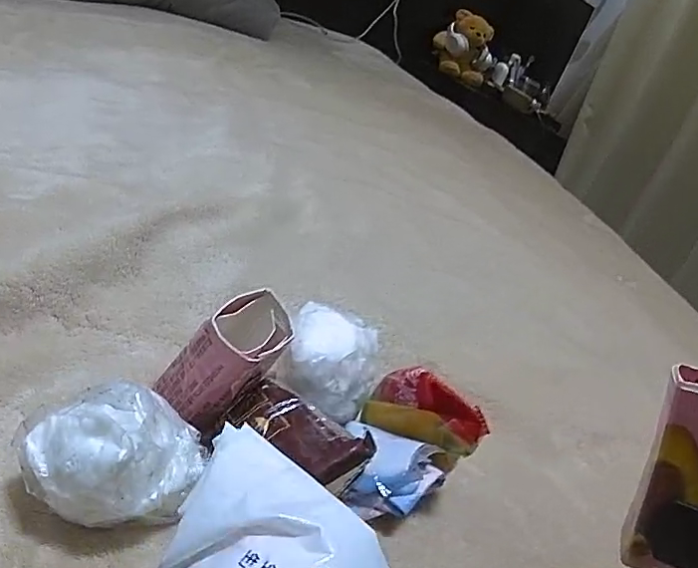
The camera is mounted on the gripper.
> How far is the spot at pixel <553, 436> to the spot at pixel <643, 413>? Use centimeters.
About 15.3 centimeters.
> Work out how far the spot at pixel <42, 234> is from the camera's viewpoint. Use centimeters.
It's about 28.8 centimeters away.
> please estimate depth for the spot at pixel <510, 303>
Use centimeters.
49.1 centimeters or so.
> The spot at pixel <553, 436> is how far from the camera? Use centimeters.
Approximately 35.0 centimeters.
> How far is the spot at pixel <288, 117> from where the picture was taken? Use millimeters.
Around 709 millimeters.
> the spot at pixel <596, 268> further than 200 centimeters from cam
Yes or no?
No
